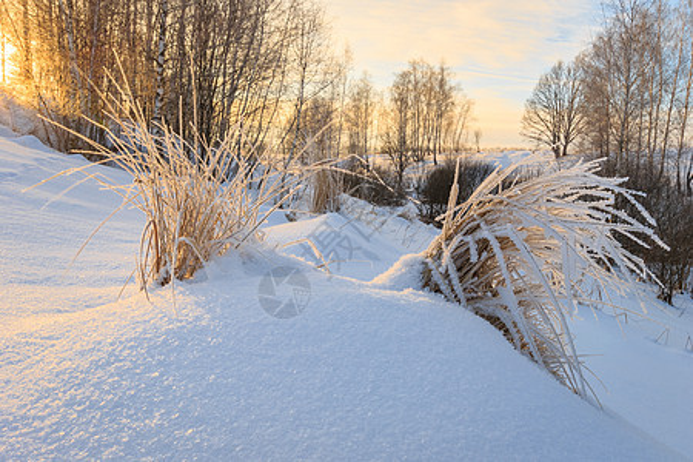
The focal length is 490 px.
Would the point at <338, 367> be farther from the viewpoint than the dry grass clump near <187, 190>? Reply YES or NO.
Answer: NO
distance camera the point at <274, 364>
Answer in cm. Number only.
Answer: 101.8
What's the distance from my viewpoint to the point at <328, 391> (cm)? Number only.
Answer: 96.6
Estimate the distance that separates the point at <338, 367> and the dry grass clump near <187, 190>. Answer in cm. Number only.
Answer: 81.1
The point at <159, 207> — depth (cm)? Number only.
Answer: 146.6
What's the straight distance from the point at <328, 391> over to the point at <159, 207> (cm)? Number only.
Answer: 82.6
